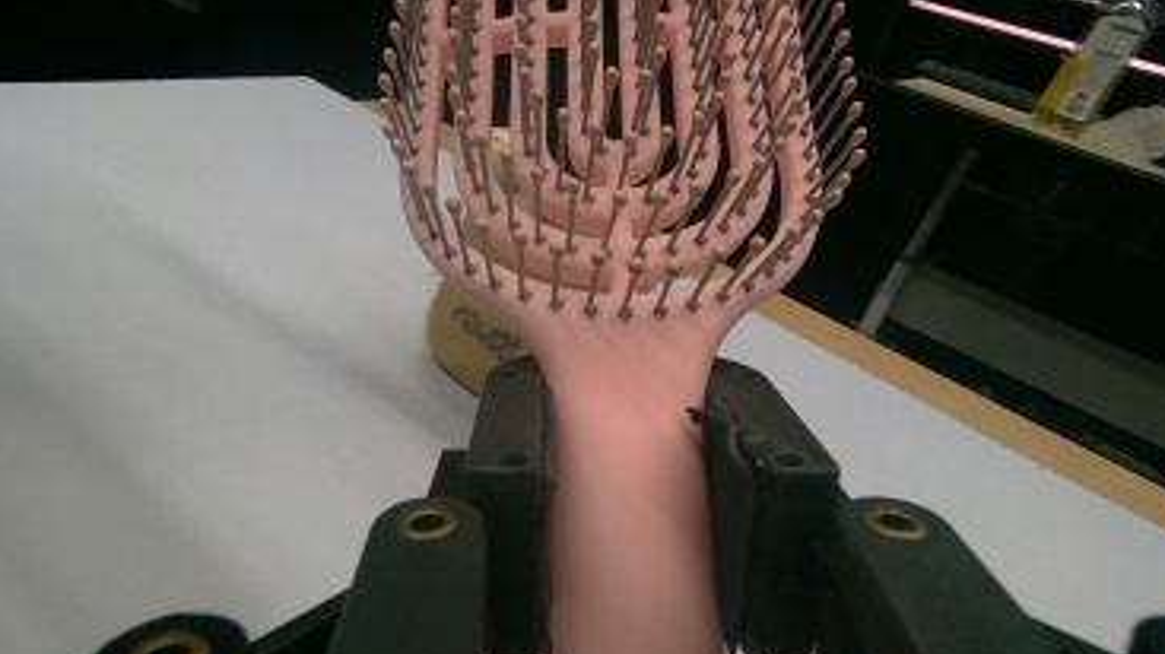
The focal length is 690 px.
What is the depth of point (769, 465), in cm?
7.5
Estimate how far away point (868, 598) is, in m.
0.06
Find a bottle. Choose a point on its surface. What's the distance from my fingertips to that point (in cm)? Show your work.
Where the fingertips would meet: at (615, 408), depth: about 11.2 cm
Bottle: at (1125, 20), depth: about 95.0 cm
Ahead = object depth - fingertip depth = 95.0 - 11.2 = 83.8 cm
Right of the fingertips: about 77.3 cm
Down from the fingertips: about -48.7 cm
Total distance = sqrt(ahead^2 + right^2 + down^2) = sqrt(83.8^2 + 77.3^2 + (-48.7)^2) = 124.0 cm
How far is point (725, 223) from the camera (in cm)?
9.1
